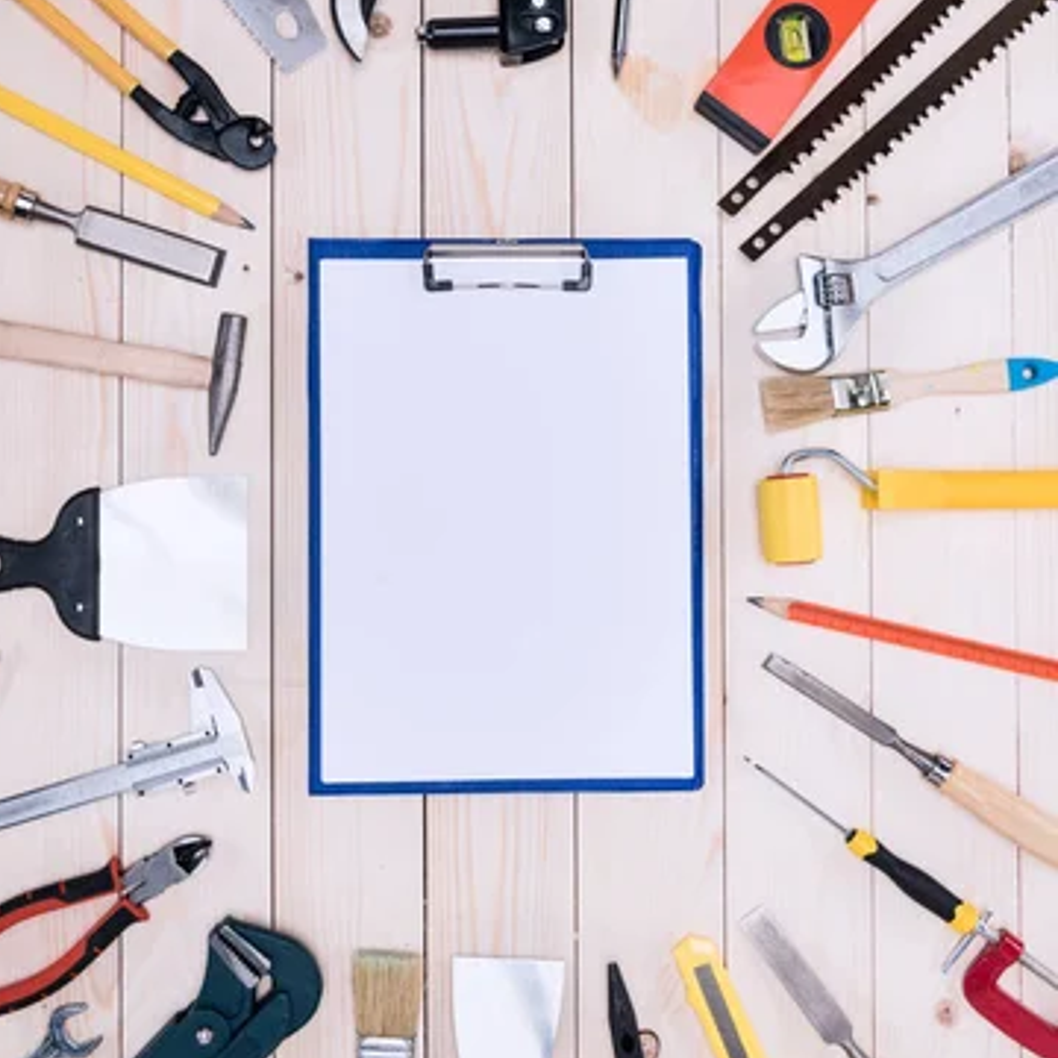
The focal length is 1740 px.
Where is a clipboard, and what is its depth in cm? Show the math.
Pixel: (504, 518)
Edges: (504, 789), (509, 242)
Size in pixels = √((509 - 504)² + (789 - 242)²) = 547 px
Physical size ≈ 31.9 cm
Distance from the camera = focal length · physical size / size in pixels = 1740 · 31.9 / 547 = 101.5 cm
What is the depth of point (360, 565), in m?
1.014
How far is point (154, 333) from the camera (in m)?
1.025
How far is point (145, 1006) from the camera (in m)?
1.023
